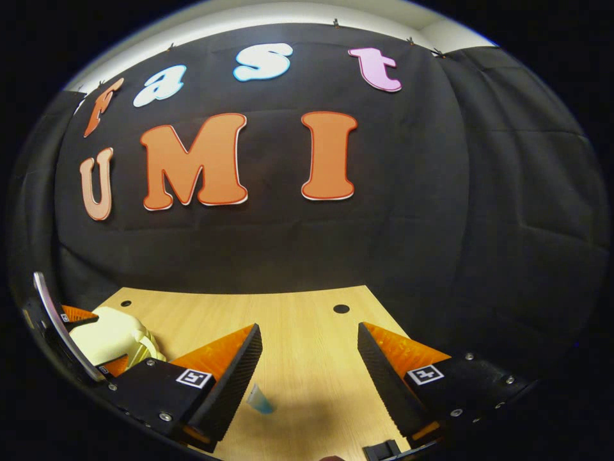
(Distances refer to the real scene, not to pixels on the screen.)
Going straight from pixel [155, 274] to pixel [442, 331] covers 1.224 m.
Given the black cloth wall at pixel [469, 192] and pixel [318, 372], the farther one from the lens is the black cloth wall at pixel [469, 192].
Relative to the camera, the table at pixel [302, 320] sits at a depth of 0.564 m.
Measured from the camera, the farther of pixel [155, 274] and pixel [236, 165] is pixel [155, 274].
Pixel [148, 175] sits 0.494 m from the camera.
The camera is separated from pixel [228, 258] by 0.647 m.
The distance between the lens and pixel [442, 331] is 0.646 m.
In this image, the depth of pixel [451, 350] is roughly 0.576 m.
